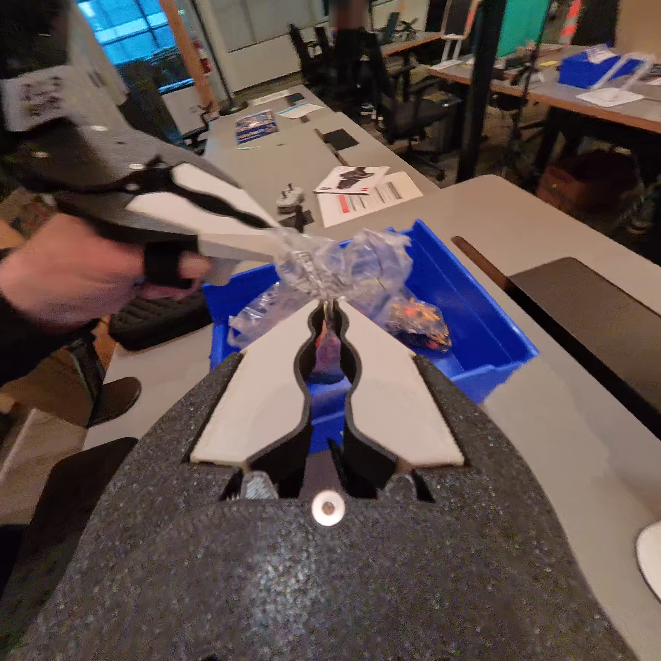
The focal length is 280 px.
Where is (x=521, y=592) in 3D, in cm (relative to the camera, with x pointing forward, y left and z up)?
(4.2, -2.9, -4.0)

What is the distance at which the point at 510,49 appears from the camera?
208.1 cm

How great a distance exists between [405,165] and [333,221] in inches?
14.29

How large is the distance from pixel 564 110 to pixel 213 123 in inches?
86.84

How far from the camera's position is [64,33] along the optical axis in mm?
135

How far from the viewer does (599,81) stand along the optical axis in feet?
4.376

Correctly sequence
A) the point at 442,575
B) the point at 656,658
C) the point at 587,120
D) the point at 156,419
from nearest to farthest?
the point at 442,575
the point at 656,658
the point at 156,419
the point at 587,120

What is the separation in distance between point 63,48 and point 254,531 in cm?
23.1

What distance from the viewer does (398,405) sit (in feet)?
0.252

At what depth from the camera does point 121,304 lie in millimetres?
226

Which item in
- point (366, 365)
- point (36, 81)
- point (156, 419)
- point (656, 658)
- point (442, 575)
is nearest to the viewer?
point (442, 575)

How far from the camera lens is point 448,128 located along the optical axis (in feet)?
8.770

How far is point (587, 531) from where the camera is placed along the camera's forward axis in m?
0.214

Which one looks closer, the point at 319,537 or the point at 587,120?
the point at 319,537

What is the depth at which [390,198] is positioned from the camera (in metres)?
0.785

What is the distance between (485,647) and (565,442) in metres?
0.296

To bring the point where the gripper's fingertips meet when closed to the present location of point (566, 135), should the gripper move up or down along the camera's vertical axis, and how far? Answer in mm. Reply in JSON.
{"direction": "up", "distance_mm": 1252}

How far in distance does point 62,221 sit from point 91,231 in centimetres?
2.4

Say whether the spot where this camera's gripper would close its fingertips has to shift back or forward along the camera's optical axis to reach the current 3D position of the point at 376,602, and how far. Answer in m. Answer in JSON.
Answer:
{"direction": "back", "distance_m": 0.112}

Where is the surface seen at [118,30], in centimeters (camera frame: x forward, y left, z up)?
(442.4, 337.5, 478.6)

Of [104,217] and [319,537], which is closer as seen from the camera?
[319,537]

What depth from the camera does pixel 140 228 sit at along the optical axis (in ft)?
0.495

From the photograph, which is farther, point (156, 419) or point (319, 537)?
point (156, 419)

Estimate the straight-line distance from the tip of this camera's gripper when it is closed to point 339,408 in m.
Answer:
0.147

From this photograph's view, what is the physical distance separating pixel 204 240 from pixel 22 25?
10.5cm

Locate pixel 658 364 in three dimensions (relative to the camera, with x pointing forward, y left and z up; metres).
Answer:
(0.278, -0.329, -0.034)

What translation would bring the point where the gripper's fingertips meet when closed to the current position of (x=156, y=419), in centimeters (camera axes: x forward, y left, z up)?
(20.2, 22.3, -12.8)
